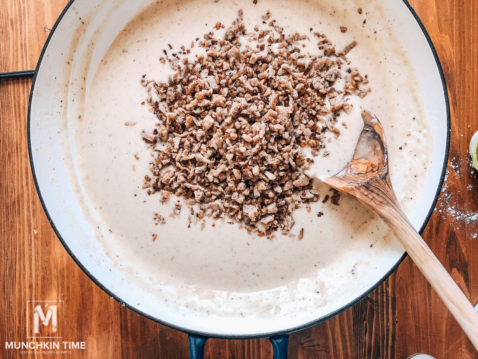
What's the crumbled sausage's width? Roughly is fine.
15 cm.
Work out how far the crumbled sausage is from the camera's viewpoint. Roughly is fine.
31 cm.
